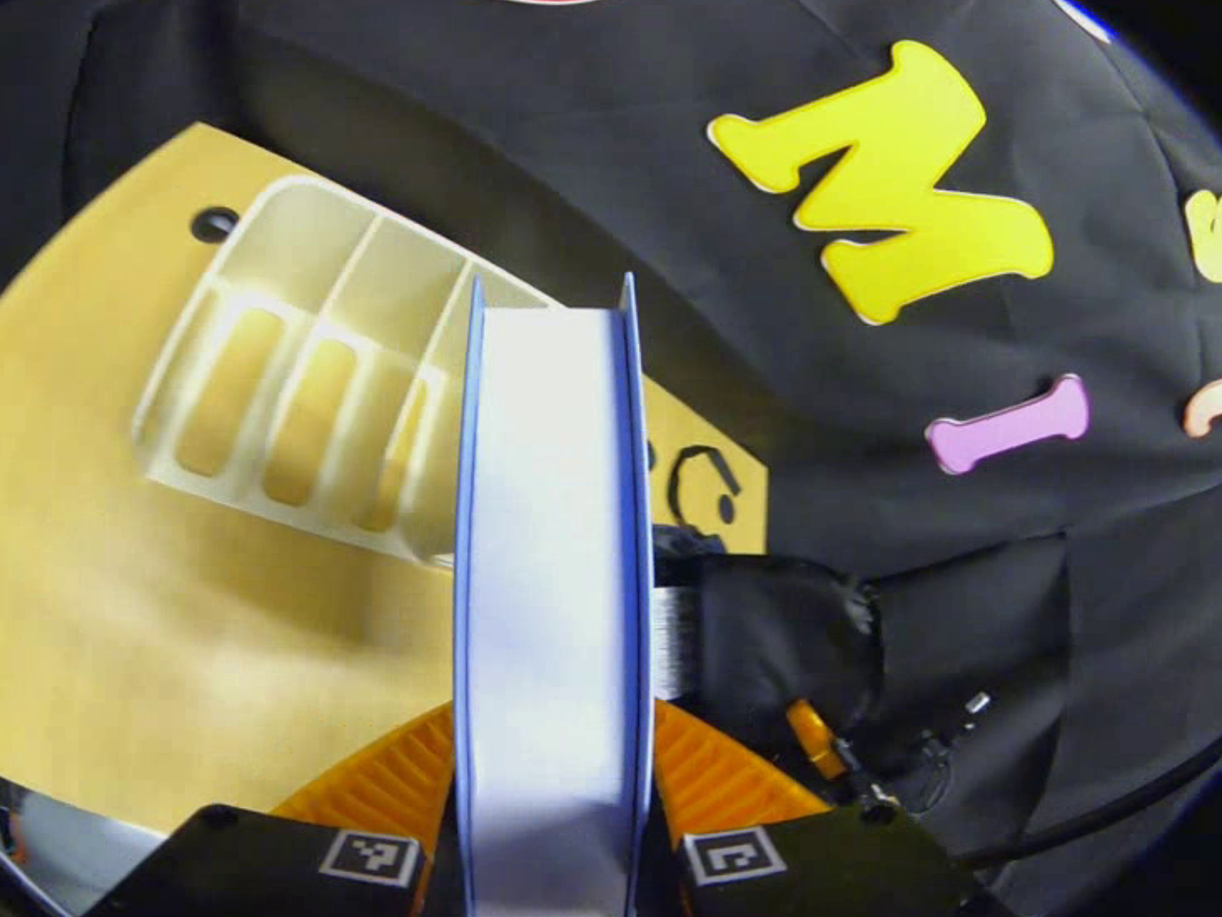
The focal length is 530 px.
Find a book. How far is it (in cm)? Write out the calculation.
Pixel: (551, 607)
Endpoints: (454, 625), (650, 625)
Size in pixels = 650 - 454 = 196 px
Physical size ~ 4.4 cm
Distance from the camera = focal length * physical size / size in pixels = 530 * 4.4 / 196 = 11.9 cm
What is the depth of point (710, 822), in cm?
8.0
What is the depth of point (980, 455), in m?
0.62
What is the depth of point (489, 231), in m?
0.54
